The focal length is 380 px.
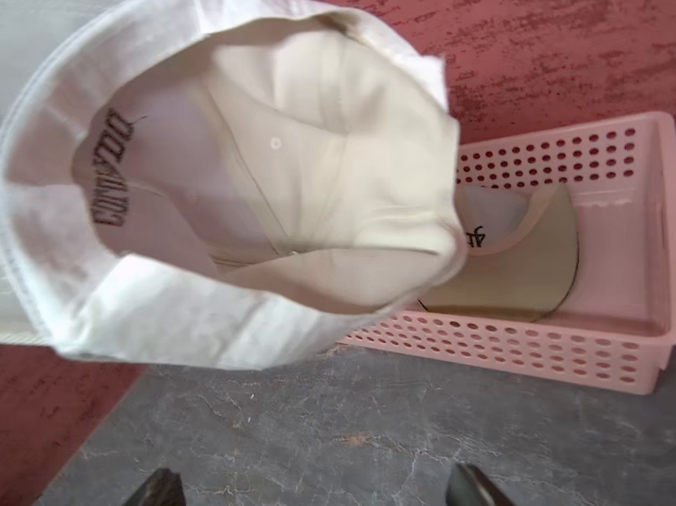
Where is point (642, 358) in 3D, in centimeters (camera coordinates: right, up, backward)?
(20.8, -6.9, -27.6)

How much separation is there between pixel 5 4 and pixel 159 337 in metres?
0.170

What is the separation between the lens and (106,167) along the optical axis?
181 mm

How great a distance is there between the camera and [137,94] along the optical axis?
191 mm

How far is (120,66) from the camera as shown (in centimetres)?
17.6

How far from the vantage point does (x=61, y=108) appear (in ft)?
0.522

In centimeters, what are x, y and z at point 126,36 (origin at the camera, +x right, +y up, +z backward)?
(-9.9, 9.3, -17.5)

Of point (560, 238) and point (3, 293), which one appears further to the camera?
point (560, 238)

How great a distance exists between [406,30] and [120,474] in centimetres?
63.1

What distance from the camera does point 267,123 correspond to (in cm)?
22.0

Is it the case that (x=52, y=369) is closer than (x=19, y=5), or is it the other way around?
(x=19, y=5)

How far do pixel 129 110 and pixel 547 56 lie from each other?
1.349ft

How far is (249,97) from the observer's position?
0.697ft

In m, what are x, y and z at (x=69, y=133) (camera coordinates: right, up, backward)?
(-0.118, 0.049, -0.161)

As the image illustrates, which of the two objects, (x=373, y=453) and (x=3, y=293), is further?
(x=373, y=453)

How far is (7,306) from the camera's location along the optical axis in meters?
0.102

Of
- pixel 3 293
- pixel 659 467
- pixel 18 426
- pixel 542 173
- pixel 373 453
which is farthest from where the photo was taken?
pixel 18 426

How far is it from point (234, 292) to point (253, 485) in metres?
0.351

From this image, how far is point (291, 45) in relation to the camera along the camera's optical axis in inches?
7.92

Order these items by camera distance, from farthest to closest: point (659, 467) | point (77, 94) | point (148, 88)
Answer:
point (659, 467) > point (148, 88) > point (77, 94)

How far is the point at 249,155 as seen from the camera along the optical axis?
0.226 meters

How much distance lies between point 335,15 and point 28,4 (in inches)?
5.59

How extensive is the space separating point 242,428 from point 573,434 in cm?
33.1
